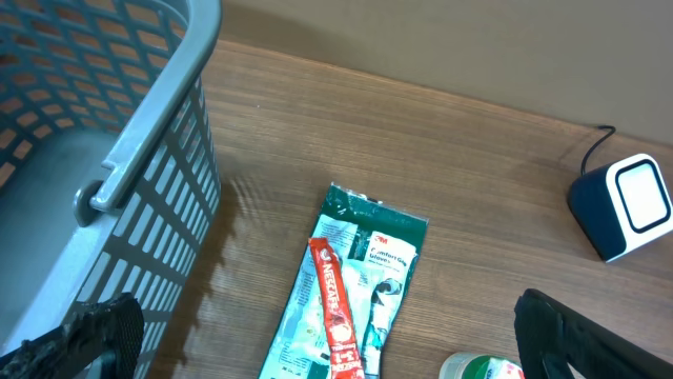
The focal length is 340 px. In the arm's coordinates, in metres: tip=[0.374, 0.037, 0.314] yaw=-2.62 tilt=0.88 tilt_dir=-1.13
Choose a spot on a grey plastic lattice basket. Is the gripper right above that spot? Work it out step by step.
Grey plastic lattice basket: pixel (103, 58)
Spot straight below the gripper: (308, 333)
Gap right in the picture: about -0.225 m
Gap up in the picture: about 0.254 m
Picture right, in the arm's axes = (cos(yaw), sin(yaw)) = (cos(-2.62), sin(-2.62)) = (-0.867, -0.498)
Picture up, in the arm's axes = (-sin(yaw), cos(yaw)) = (0.498, -0.867)
Move = gap right * picture right + gap up * picture up = -0.225 * (-0.867, -0.498) + 0.254 * (0.498, -0.867) = (0.322, -0.108) m
Goal = tip + move = (0.374, 0.037) + (0.322, -0.108) = (0.696, -0.071) m
Length of the move = sqrt(0.322^2 + (-0.108)^2) = 0.340 m
Lined up (within 0.02 m)? 0.340 >= 0.02, so no
